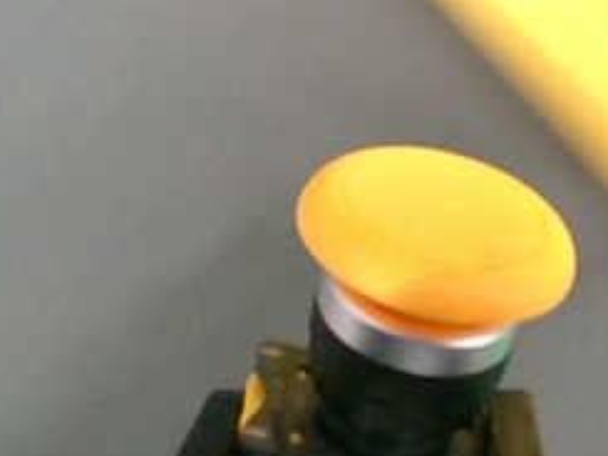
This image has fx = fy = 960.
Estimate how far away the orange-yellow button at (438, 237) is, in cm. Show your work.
Physical size ≈ 3.8 cm
Opposite edges: (310, 182), (567, 292)
Size in the image = √((567 − 310)² + (292 − 182)²) = 280 px
Depth = focal length × physical size ÷ size in the image = 960 × 3.8 ÷ 280 = 13.0 cm
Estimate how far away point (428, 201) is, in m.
0.134
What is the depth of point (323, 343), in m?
0.132
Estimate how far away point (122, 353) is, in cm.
30.1
